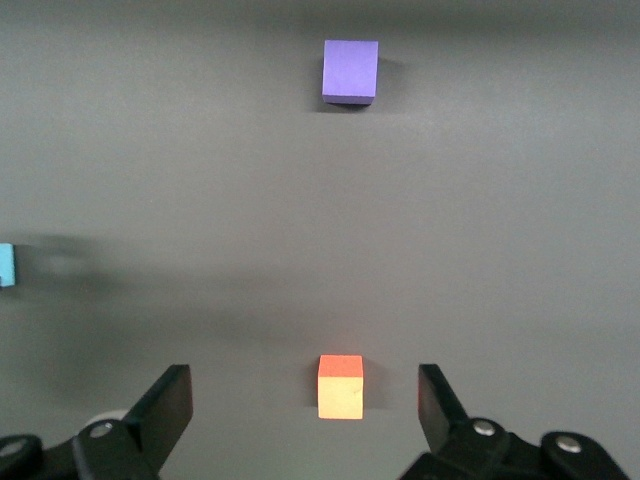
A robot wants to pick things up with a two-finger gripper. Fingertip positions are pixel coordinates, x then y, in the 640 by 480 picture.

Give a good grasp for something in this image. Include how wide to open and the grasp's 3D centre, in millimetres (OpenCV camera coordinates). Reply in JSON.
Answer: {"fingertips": [[312, 385], [368, 385]], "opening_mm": 79, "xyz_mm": [25, 202, 541]}

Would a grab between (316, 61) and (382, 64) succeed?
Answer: Yes

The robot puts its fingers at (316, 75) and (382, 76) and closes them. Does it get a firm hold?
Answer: Yes

